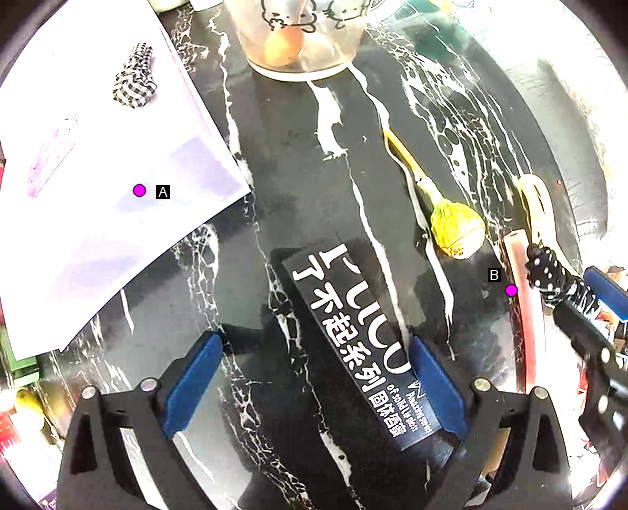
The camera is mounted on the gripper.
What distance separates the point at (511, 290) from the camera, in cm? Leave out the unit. 11.5
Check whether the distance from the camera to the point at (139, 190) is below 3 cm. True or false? false
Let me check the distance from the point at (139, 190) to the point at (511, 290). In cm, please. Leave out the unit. 19.6
